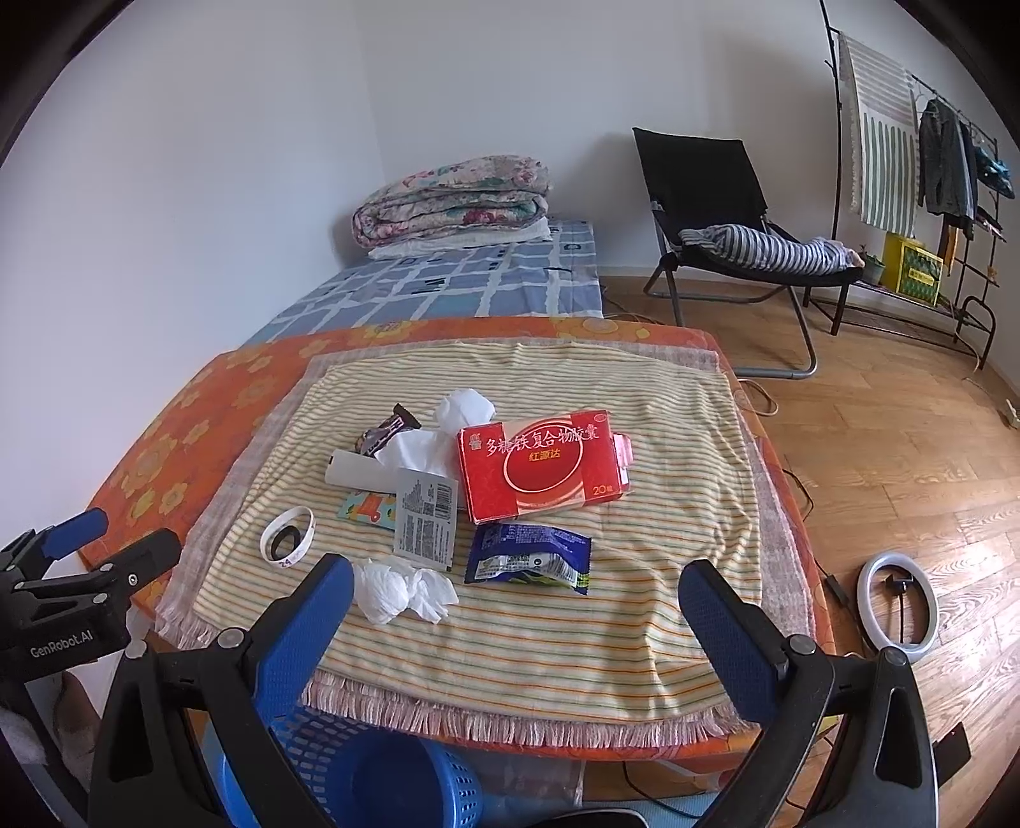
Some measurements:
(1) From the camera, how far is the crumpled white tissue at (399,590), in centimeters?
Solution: 27
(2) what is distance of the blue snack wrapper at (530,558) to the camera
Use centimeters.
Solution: 29
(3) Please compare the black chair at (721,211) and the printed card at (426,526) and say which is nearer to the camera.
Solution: printed card
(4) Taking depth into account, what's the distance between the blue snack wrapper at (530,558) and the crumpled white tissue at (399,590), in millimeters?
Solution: 101
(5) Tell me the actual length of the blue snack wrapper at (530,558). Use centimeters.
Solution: 10
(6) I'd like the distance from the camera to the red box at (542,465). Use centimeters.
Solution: 33
